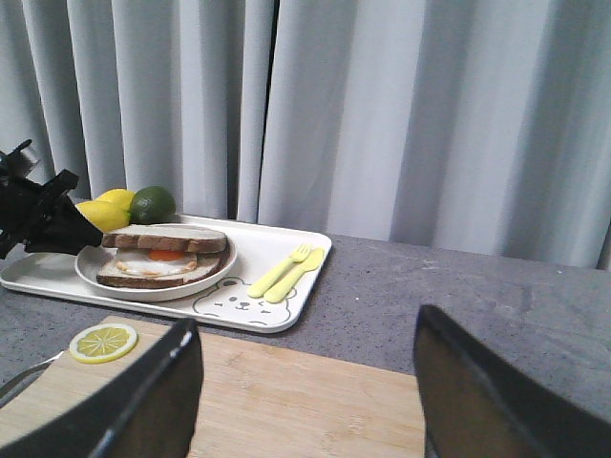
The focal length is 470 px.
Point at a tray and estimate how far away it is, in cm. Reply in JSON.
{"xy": [45, 274], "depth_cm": 59.9}
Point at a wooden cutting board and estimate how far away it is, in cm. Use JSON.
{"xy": [274, 401], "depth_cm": 38.9}
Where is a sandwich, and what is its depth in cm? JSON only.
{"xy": [156, 257], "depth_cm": 59.1}
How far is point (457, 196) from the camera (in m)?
0.746
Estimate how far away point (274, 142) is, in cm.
74.3
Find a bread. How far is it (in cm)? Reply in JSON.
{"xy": [147, 238], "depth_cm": 57.6}
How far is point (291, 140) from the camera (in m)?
0.749
